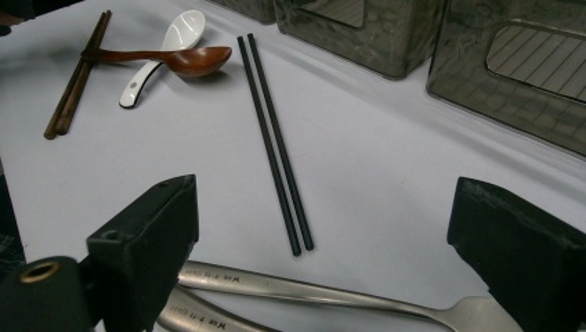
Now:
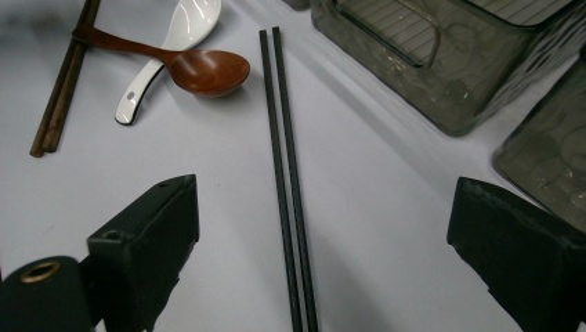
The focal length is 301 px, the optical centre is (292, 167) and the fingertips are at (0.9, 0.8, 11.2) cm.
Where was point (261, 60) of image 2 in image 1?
[241, 55]
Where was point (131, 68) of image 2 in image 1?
[132, 73]
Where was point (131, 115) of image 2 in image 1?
[133, 101]
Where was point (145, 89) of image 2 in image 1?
[145, 80]
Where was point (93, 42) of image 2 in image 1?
[98, 59]
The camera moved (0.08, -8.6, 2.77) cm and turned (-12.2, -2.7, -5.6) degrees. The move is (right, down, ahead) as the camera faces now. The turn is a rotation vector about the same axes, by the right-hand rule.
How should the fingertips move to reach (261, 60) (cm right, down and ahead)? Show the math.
Same point in image 1: (241, 55)
Lens distortion: small
Corrected for the turn = (241, 55) rotated by (12.2, 2.7, 5.6) degrees = (266, -29)
Shift in y = -29 - 60 = -89 px
Pixels from centre = -29 - 167 = -196 px
Depth = (focal length * move down - pixels from centre * move ahead) / shift = (301 * (-8.6) - (-196) * 2.77) / (-89) = (-2588.6 - (-542.92)) / (-89) = -2045.68 / (-89) = 23.0 cm
Right of the camera = (x - centre x) * depth / focal length = (261 - 292) * 23.0 / 301 = -2.4 cm
Down from the camera = (y - centre y) * depth / focal length = (60 - 167) * 23.0 / 301 = -8.2 cm
Offset = (right, down, depth) - fingertips = (-2.4, -8.2, 23.0) - (0.9, 0.8, 11.2) = (-3.3, -9.0, 11.8) cm
Between the fingers? no
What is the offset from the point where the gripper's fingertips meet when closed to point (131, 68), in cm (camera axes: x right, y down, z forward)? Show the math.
Same point in image 1: (132, 73)
Lens distortion: small
Corrected for the turn = (132, 73) rotated by (12.2, 2.7, 5.6) degrees = (149, -17)
Shift in y = -17 - 68 = -85 px
Pixels from centre = -17 - 167 = -184 px
Depth = (focal length * move down - pixels from centre * move ahead) / shift = (301 * (-8.6) - (-184) * 2.77) / (-85) = (-2588.6 - (-509.68)) / (-85) = -2078.92 / (-85) = 24.5 cm
Right of the camera = (x - centre x) * depth / focal length = (131 - 292) * 24.5 / 301 = -13.1 cm
Down from the camera = (y - centre y) * depth / focal length = (68 - 167) * 24.5 / 301 = -8.1 cm
Offset = (right, down, depth) - fingertips = (-13.1, -8.1, 24.5) - (0.9, 0.8, 11.2) = (-14.0, -8.9, 13.3) cm
Between the fingers? no
